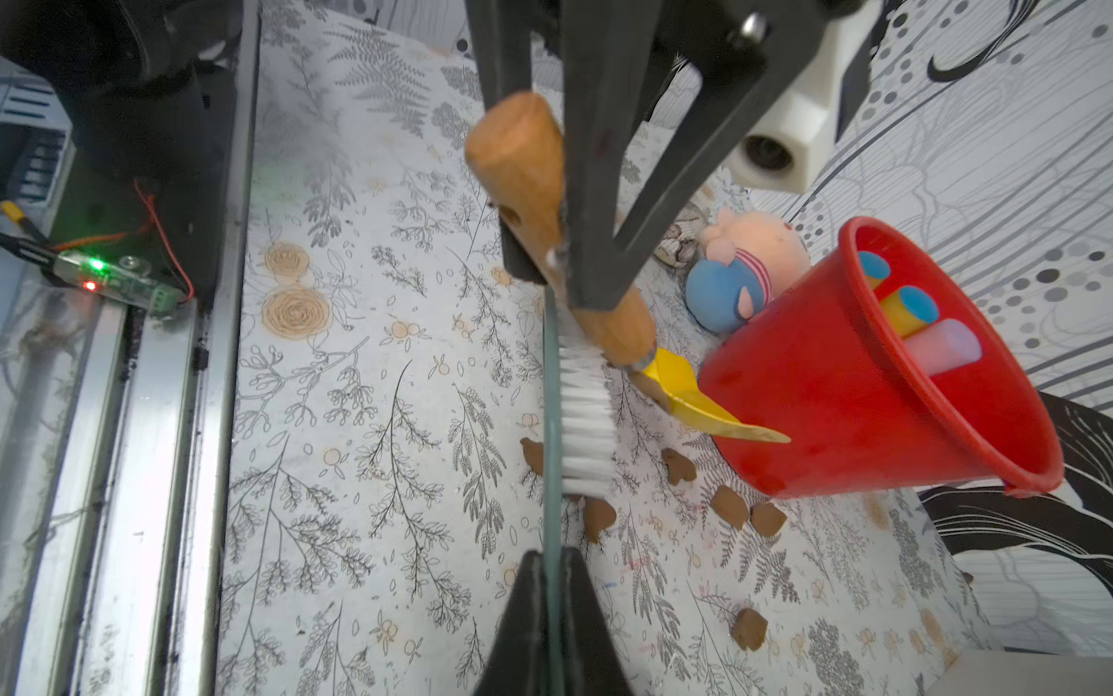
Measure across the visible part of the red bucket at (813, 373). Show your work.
Physical size ≈ 21.1 cm
Opposite edges: (806, 495), (986, 320)
Apparent size = √((986 - 806)² + (495 - 320)²) = 251 px
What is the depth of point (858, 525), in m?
0.427
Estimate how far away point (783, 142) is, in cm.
13.7
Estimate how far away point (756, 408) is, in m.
0.338
